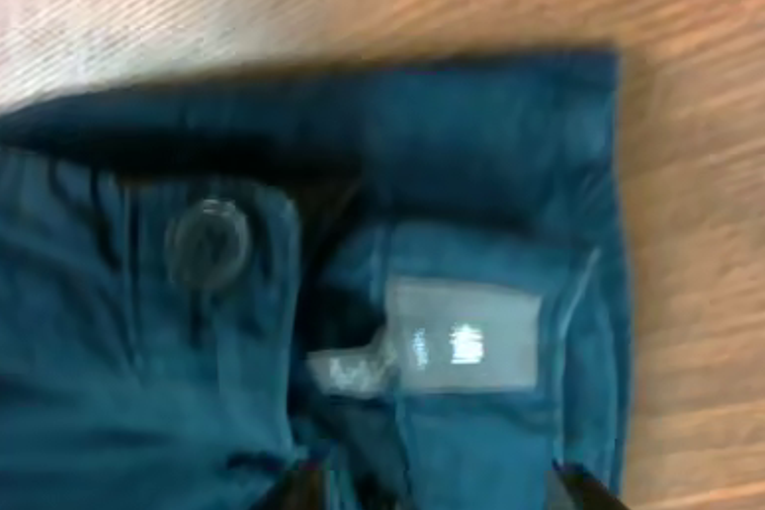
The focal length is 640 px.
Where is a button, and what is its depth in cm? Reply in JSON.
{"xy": [204, 240], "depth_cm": 18.0}
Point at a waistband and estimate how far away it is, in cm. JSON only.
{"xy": [477, 475], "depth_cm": 18.0}
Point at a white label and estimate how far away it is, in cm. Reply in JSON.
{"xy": [461, 340], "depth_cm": 16.7}
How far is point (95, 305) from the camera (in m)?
0.196
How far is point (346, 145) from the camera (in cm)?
17.1
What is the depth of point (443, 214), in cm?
16.6
